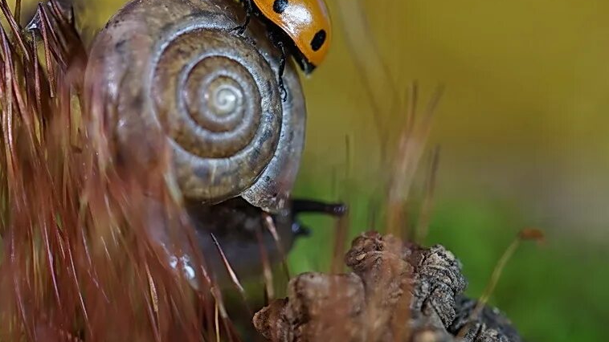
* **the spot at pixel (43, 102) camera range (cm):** 4.5
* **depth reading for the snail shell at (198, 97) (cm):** 4.3
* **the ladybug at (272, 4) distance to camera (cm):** 4.9
